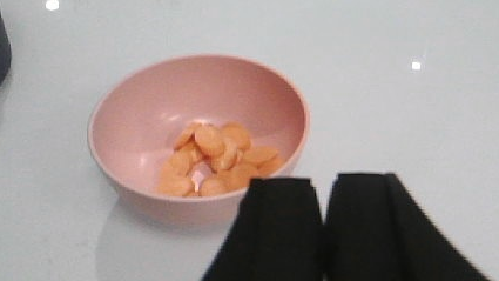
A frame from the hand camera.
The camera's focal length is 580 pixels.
(1) tcp to the pink bowl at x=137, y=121 along the approach axis, how far
Solution: ~25.4 cm
(2) Does the pink bowl lie left or right of the jaws?
Solution: Left
